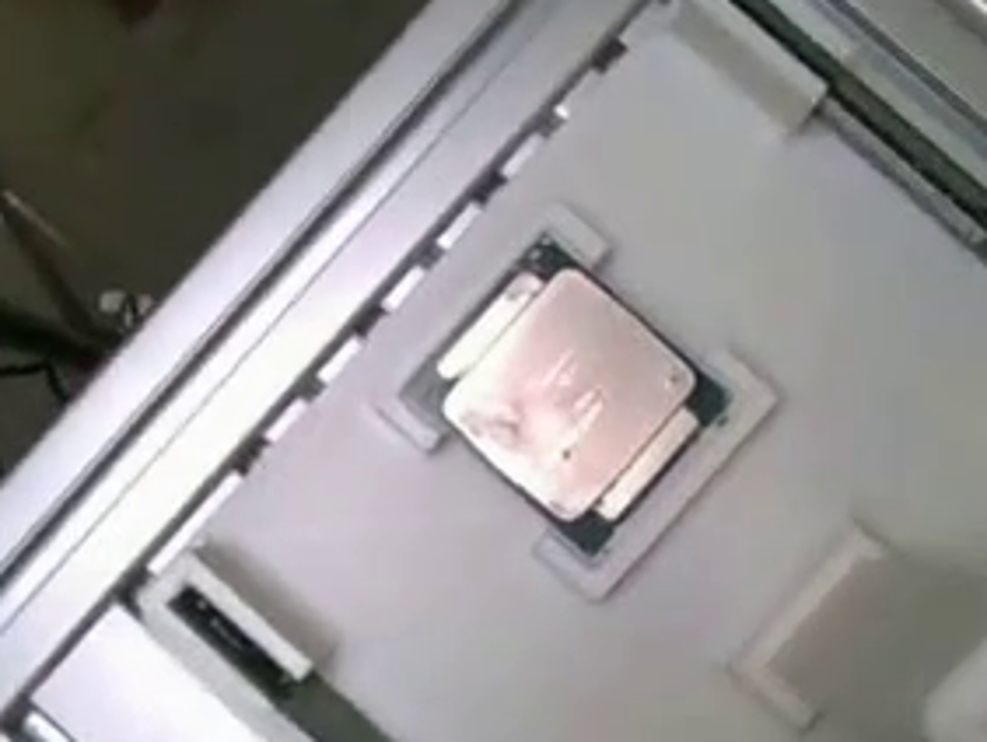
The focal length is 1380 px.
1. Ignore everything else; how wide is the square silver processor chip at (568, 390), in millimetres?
48 millimeters
